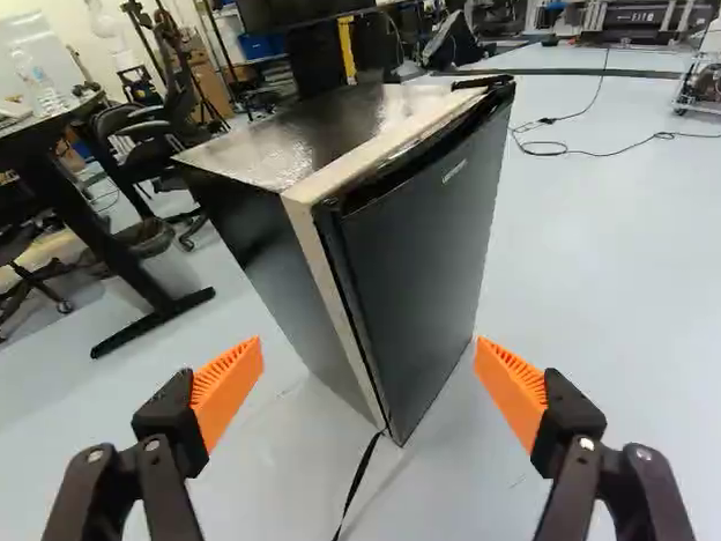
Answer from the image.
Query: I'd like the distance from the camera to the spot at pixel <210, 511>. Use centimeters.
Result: Depth: 74.4 centimeters.
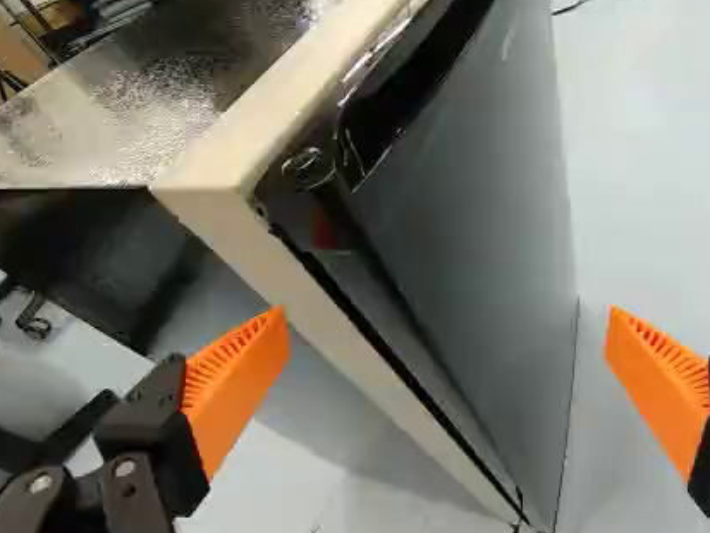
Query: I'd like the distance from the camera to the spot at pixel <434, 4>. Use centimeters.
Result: Depth: 21.7 centimeters.
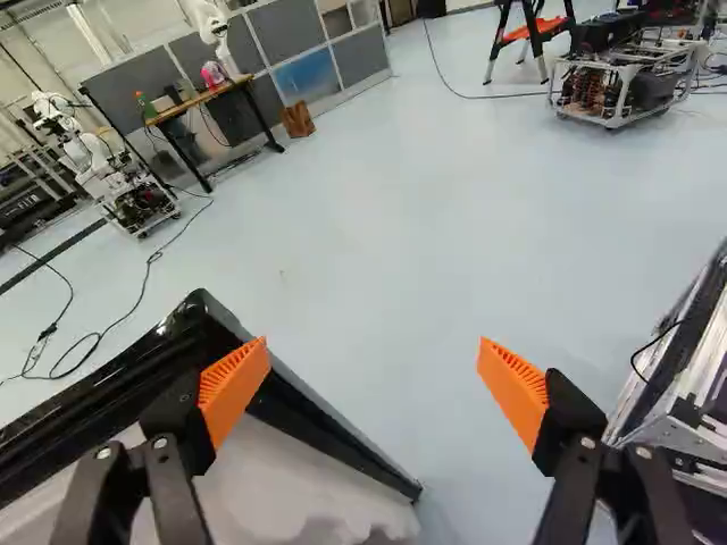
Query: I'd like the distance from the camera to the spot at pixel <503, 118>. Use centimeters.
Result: Depth: 208.6 centimeters.
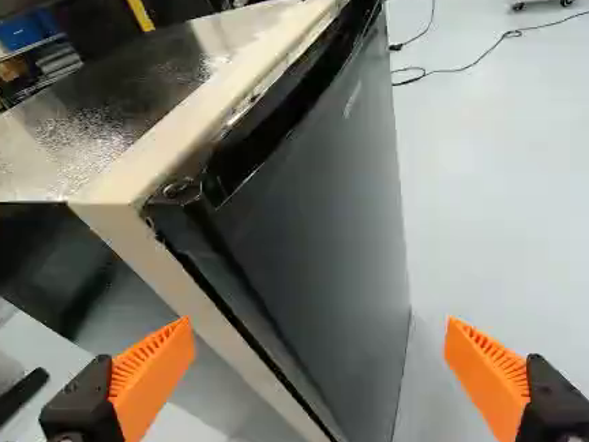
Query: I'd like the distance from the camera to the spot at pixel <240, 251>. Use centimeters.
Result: Depth: 18.5 centimeters.
